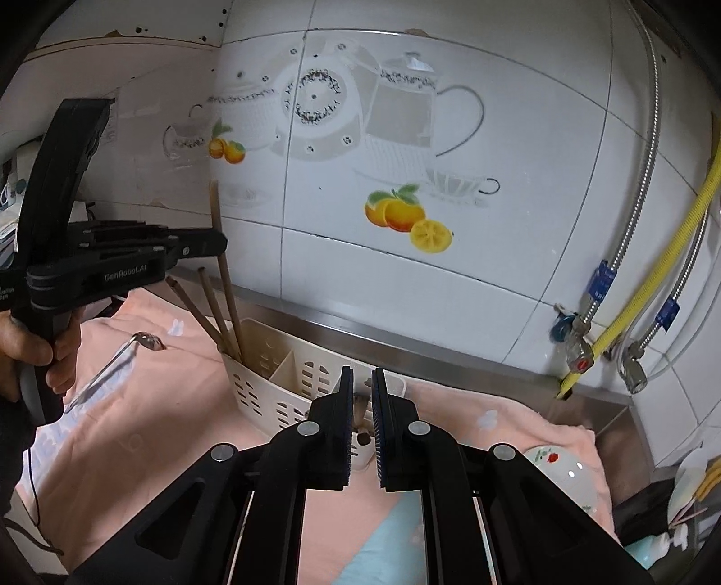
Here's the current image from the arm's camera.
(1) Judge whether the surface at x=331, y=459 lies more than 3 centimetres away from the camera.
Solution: Yes
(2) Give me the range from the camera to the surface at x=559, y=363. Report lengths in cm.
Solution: 32.3
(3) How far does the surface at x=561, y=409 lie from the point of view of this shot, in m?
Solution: 0.334
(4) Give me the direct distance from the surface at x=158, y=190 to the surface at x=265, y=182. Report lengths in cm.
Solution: 22.4
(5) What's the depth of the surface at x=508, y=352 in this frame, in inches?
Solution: 13.3
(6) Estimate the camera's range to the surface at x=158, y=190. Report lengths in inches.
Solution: 13.3
